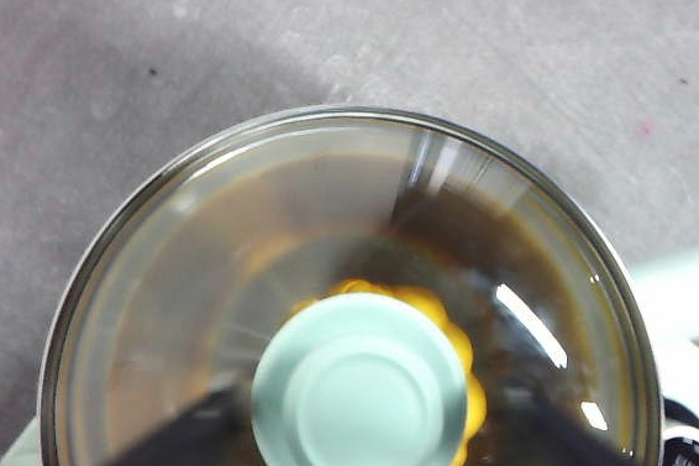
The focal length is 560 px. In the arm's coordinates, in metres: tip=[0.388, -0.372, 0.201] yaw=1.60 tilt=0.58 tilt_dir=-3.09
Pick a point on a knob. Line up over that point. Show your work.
Knob: at (359, 403)
Spot straight below the gripper: (373, 397)
Offset right in the picture ≈ -0.003 m
Offset up in the picture ≈ 0.000 m
Picture right, in the arm's axes = (cos(yaw), sin(yaw)) = (cos(1.60), sin(1.60)) = (-0.029, 1.000)
Picture up, in the arm's axes = (-sin(yaw), cos(yaw)) = (-1.000, -0.029)
Move = offset right · picture right + offset up · picture up = -0.003 · (-0.029, 1.000) + 0.000 · (-1.000, -0.029) = (0.000, -0.003) m
Goal = tip + move = (0.388, -0.372) + (0.000, -0.003) = (0.388, -0.375) m
Distance to move = √(0.000² + (-0.003)²) = 0.003 m
Already lined up (within 0.02 m)? 0.003 < 0.02, so yes
